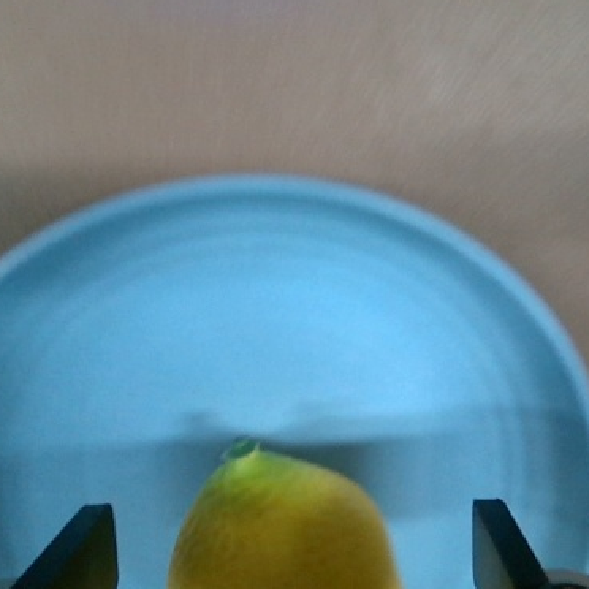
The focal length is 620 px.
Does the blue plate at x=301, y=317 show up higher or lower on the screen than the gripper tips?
higher
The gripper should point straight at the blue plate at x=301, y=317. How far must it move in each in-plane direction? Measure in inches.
right 0.0 inches; up 1.9 inches
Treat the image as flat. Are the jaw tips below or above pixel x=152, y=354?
below
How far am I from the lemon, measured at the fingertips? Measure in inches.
approximately 1.0 inches
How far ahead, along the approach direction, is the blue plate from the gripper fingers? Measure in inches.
approximately 0.8 inches
